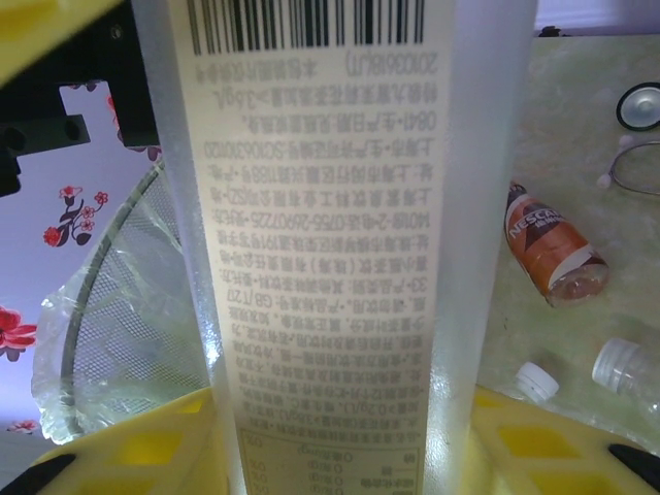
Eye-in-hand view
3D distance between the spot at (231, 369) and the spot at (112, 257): 12.8 in.
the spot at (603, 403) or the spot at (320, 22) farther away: The spot at (603, 403).
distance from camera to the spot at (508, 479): 2.2 in.
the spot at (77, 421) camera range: 10.5 in.
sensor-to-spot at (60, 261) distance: 25.4 in.
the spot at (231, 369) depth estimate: 2.6 in.
